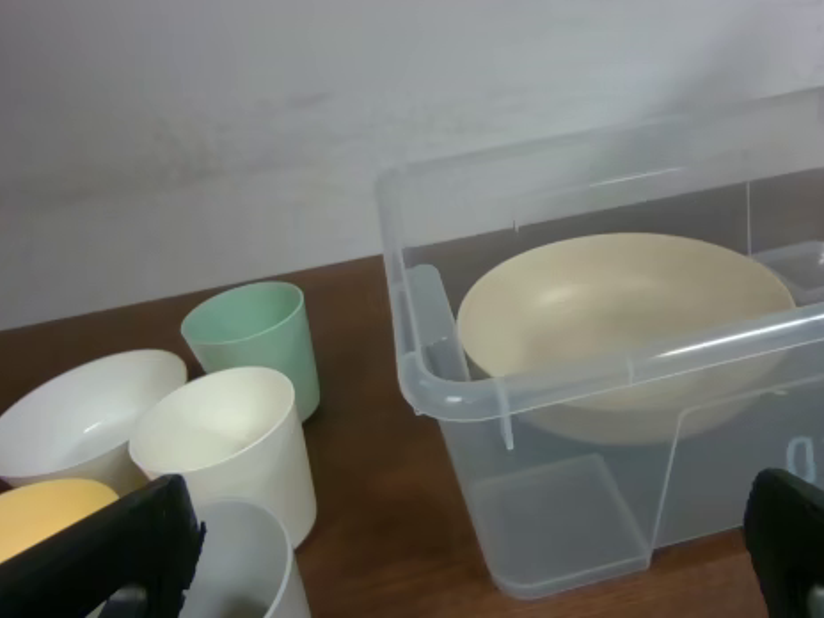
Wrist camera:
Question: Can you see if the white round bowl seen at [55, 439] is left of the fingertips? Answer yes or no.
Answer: yes

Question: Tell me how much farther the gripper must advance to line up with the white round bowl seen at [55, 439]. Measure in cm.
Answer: 24.0 centimetres

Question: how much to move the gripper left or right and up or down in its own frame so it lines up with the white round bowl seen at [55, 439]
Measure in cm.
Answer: left by 29.2 centimetres and down by 18.8 centimetres

